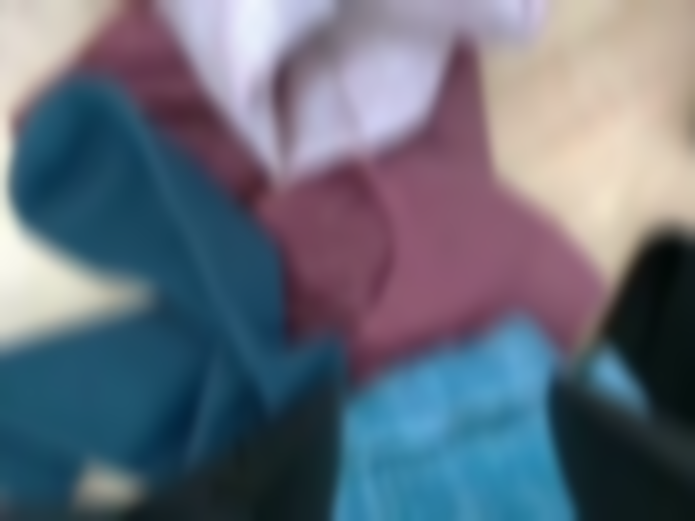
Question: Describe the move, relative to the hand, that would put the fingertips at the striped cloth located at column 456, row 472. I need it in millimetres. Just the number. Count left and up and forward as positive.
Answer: -16, -88, 86

